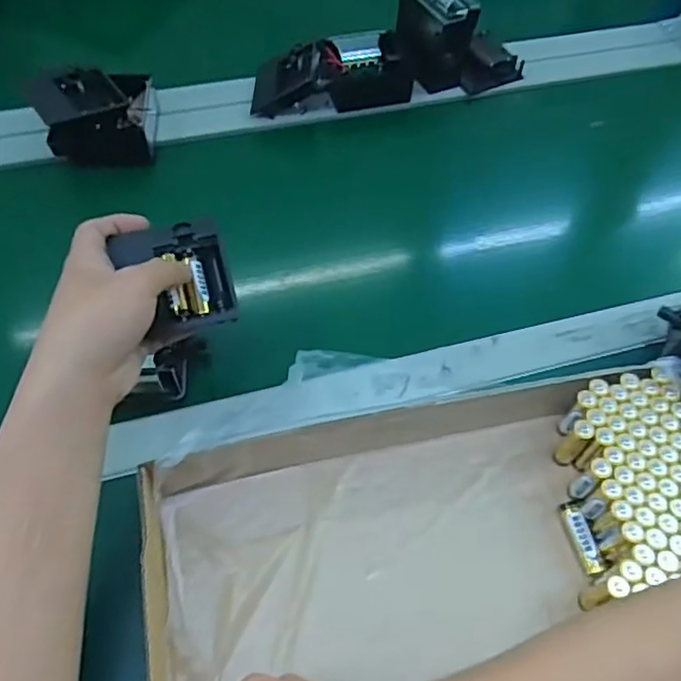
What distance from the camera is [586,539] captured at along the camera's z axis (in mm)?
419

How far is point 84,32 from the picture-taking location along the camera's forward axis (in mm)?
886

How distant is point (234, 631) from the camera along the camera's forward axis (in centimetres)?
38.5

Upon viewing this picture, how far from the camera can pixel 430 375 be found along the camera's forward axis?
0.50m

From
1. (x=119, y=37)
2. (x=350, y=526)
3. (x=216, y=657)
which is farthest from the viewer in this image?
(x=119, y=37)

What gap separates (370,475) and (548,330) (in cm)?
20.5

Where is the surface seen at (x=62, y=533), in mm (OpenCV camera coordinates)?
(-150, 104, 332)

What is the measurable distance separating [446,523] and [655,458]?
0.480 ft

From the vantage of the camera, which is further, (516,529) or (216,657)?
(516,529)

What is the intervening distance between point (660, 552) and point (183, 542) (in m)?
0.30

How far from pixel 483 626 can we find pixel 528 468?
116 millimetres

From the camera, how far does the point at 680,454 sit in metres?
0.41

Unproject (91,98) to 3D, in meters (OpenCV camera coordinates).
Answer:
(-0.239, -0.232, 0.592)

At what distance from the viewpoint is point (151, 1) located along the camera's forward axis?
2.941ft

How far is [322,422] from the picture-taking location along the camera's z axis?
414 mm

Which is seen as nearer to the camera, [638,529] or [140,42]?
[638,529]

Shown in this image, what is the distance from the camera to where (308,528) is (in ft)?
1.38

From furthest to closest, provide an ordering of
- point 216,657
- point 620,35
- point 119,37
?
point 119,37 > point 620,35 > point 216,657

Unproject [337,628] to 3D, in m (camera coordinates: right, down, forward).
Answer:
(-0.002, 0.184, 0.394)

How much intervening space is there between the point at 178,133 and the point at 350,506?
1.417 feet

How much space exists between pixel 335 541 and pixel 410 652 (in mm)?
83

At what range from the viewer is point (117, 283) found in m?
0.38

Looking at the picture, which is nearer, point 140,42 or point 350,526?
point 350,526
